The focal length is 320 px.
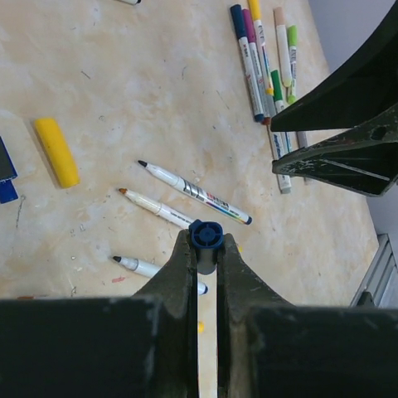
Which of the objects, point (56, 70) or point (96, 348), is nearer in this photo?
point (96, 348)

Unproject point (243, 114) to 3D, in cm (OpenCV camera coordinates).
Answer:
(5.0, -9.4, 36.0)

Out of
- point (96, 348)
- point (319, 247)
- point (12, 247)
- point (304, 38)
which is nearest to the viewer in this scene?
point (96, 348)

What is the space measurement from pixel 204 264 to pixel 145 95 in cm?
19.3

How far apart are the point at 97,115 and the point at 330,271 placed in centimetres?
38.1

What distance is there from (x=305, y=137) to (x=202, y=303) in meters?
0.409

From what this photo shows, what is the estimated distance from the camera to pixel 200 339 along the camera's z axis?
74 millimetres

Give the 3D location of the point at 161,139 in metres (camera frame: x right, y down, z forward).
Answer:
(-0.030, -0.048, 0.265)

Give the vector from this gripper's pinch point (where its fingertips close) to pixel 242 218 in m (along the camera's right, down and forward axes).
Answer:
(0.037, 0.000, 0.168)

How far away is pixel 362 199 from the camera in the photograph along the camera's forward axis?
2.018ft

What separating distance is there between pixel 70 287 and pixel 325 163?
18.4 cm

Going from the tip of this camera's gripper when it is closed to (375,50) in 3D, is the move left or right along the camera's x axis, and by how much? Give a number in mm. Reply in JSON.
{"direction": "right", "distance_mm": 104}

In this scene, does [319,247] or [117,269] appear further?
[319,247]

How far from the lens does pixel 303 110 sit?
241 mm

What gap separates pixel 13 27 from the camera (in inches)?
7.65

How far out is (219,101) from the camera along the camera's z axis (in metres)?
0.332

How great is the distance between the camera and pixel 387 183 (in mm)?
212

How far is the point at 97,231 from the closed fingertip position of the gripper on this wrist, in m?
0.093

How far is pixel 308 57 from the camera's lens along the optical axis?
1.757ft

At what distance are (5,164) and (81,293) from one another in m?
0.085

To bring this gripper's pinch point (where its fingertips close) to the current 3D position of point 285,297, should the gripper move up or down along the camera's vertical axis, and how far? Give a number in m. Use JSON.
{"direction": "down", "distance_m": 0.090}

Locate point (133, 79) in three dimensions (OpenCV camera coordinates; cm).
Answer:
(-5.1, -9.4, 25.4)

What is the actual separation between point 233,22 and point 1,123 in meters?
0.298

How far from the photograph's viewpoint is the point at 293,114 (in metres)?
0.246

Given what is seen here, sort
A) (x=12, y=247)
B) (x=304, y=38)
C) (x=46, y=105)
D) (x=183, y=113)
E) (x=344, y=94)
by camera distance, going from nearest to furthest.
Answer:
(x=12, y=247)
(x=46, y=105)
(x=344, y=94)
(x=183, y=113)
(x=304, y=38)

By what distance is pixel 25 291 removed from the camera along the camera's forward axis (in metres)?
0.175
